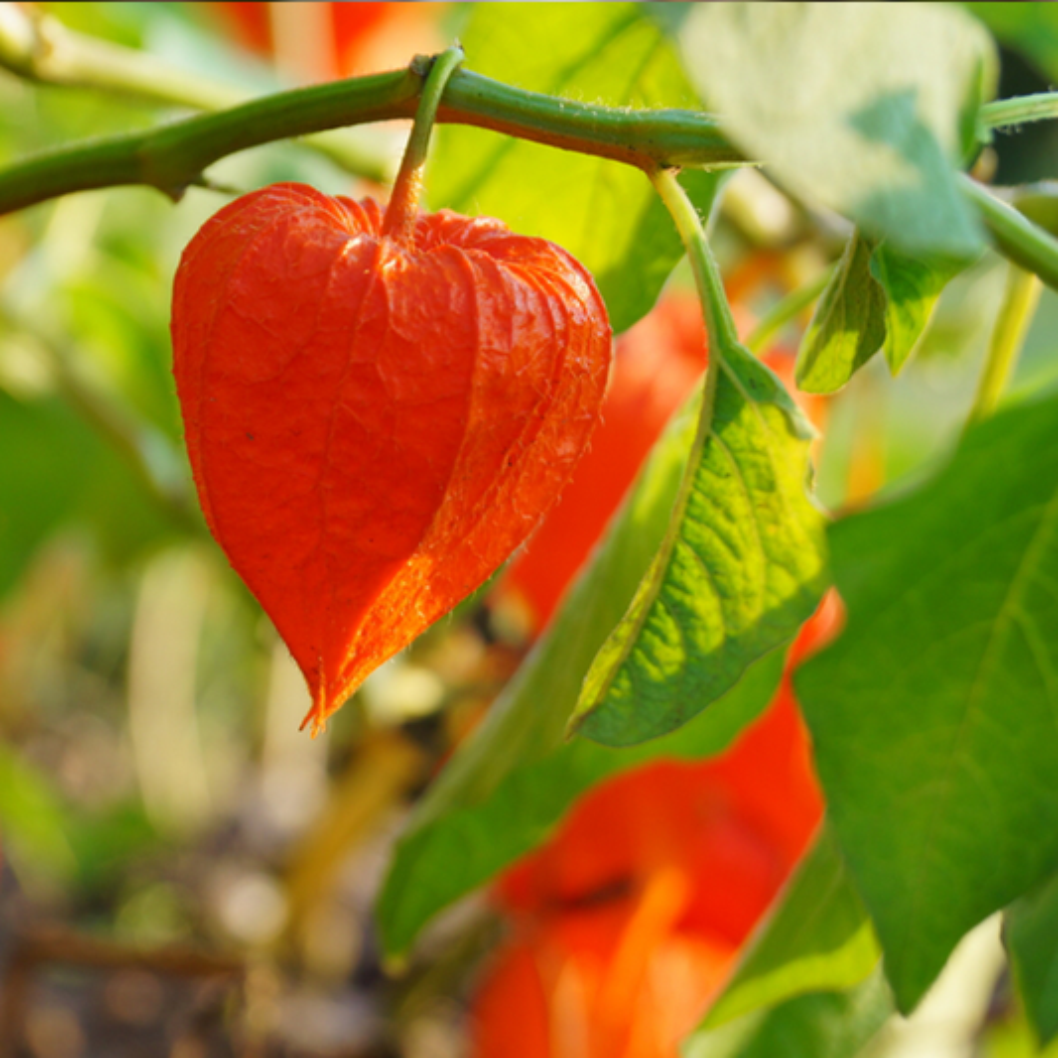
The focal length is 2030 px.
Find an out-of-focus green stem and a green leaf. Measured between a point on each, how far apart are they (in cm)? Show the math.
Out-of-focus green stem: pixel (1005, 340), depth ≈ 22.8 cm
Green leaf: pixel (536, 717), depth ≈ 21.2 cm
Gap across the image ≈ 6.7 cm
Depth gap = 22.8 − 21.2 = 1.6 cm
Straight-line distance = √(gap across the image² + depth gap²) = √(6.7² + 1.6²) = 6.9 cm
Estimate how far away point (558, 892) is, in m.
0.328
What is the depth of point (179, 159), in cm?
17.9
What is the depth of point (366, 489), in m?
0.170
